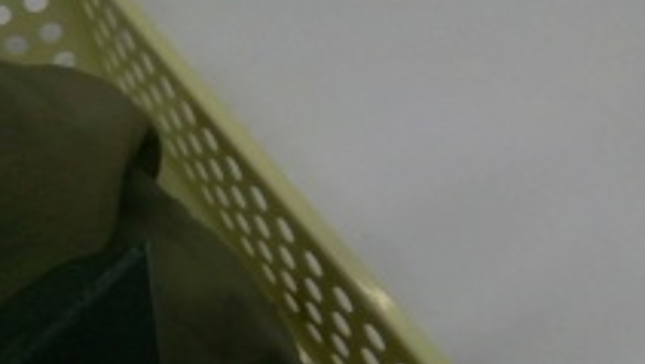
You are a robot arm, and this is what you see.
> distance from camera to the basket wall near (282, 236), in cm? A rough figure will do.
22
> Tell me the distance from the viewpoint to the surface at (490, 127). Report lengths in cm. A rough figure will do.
34
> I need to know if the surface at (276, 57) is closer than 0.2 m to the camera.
no
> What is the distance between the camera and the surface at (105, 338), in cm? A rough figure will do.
8
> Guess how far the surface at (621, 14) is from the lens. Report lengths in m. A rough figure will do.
0.38
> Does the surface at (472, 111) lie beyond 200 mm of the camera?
yes
